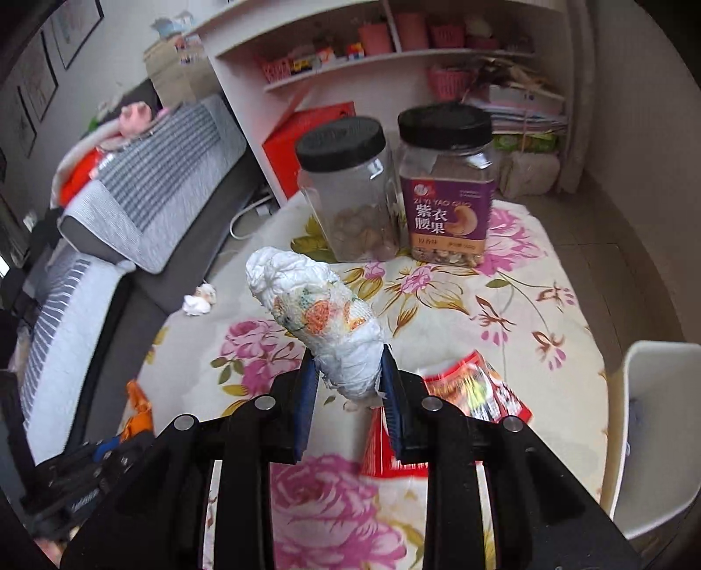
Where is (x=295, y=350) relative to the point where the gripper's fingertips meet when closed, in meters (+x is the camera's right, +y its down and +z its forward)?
(-0.063, 0.034, 0.158)

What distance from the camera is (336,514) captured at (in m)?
0.170

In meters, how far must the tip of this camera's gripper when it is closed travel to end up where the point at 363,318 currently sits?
0.034

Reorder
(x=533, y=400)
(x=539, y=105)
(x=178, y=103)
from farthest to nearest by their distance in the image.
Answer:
(x=178, y=103) → (x=539, y=105) → (x=533, y=400)

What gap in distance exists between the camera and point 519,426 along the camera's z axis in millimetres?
62

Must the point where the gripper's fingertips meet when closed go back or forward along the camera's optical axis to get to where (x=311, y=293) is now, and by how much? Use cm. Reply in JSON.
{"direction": "back", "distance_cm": 3.2}

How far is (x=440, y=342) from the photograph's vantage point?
0.248m

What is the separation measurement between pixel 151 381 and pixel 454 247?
455 mm

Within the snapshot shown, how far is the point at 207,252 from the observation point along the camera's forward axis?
80.5cm

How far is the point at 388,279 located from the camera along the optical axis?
0.310m

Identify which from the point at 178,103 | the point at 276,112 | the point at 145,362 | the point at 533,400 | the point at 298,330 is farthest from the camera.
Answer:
the point at 276,112

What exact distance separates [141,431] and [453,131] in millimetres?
348

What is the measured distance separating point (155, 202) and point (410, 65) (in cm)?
99.7

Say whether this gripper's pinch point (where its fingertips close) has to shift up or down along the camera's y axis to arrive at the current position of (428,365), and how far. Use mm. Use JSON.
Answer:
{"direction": "down", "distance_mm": 38}

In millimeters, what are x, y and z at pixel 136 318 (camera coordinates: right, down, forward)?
(-557, 83, 531)

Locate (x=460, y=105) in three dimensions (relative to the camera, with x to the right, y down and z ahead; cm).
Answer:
(11.1, -18.5, 21.3)

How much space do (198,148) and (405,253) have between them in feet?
2.624

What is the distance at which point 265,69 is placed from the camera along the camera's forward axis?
2.261 feet

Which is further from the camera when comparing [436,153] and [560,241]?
[560,241]

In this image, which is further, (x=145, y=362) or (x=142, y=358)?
(x=142, y=358)

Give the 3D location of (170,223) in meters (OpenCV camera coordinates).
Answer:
(-0.517, -0.178, 0.631)

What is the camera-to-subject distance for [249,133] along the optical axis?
2.235 ft

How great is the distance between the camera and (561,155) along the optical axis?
557mm

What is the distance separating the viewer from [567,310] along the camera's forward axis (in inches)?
8.85

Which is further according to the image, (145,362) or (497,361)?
(145,362)

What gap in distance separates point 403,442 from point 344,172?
0.227 meters

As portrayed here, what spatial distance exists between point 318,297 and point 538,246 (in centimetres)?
31.4
